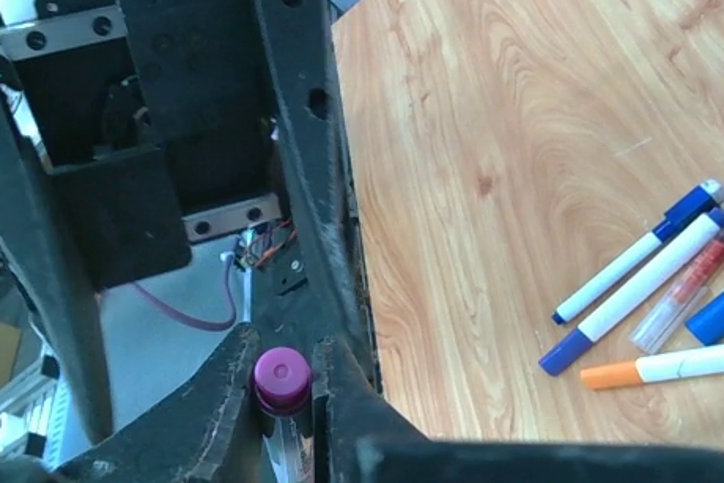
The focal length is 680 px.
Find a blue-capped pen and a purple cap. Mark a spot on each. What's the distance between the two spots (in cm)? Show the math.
Blue-capped pen: pixel (705, 195), depth ≈ 34.6 cm
Purple cap: pixel (280, 367), depth ≈ 11.5 cm
Offset across the image ≈ 21.3 cm
Depth offset = 34.6 − 11.5 = 23.1 cm
Total distance = √(offset across the image² + depth offset²) = √(21.3² + 23.1²) = 31.4 cm
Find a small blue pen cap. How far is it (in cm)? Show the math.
Location: (567, 351)
Edges: (545, 370), (585, 335)
Span in pixels = √((585 − 545)² + (370 − 335)²) = 53 px
Actual span ≈ 2.9 cm
Depth = focal length × actual span / span in pixels = 680 × 2.9 / 53 = 37.2 cm
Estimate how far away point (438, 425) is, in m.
0.424
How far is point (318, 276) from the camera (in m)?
0.203
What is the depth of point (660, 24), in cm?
42.9
